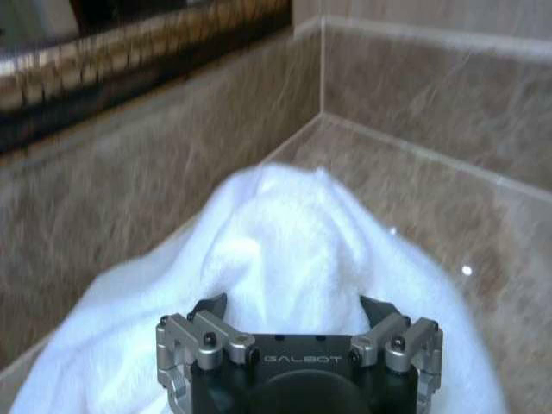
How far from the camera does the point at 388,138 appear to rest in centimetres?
43.3

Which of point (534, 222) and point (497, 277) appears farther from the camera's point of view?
point (534, 222)

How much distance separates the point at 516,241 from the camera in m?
0.299

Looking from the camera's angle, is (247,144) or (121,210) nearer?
(121,210)

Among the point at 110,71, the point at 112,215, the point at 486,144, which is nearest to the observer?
the point at 110,71

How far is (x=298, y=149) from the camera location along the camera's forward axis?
17.30 inches

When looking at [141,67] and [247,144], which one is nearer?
[141,67]

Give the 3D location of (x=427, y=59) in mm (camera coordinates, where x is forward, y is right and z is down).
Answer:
(363, 194, -146)

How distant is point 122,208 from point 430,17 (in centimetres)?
39.7

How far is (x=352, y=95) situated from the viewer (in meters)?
0.447

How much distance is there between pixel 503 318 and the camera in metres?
0.246

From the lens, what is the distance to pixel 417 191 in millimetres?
361

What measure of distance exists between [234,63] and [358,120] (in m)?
0.222

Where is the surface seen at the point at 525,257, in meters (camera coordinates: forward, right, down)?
(0.286, 0.254, 0.038)

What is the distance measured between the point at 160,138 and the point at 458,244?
32.6 cm

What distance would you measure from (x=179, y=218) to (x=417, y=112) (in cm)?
33.6

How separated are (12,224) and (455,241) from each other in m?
0.407

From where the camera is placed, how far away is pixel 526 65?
305mm

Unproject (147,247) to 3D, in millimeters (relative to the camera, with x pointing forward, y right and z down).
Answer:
(295, -140, 31)

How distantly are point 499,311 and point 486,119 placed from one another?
0.614 ft

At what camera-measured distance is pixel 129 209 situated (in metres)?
0.274

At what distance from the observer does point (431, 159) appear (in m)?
0.398

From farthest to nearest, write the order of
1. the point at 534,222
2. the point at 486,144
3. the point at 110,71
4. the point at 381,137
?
the point at 381,137 → the point at 486,144 → the point at 534,222 → the point at 110,71
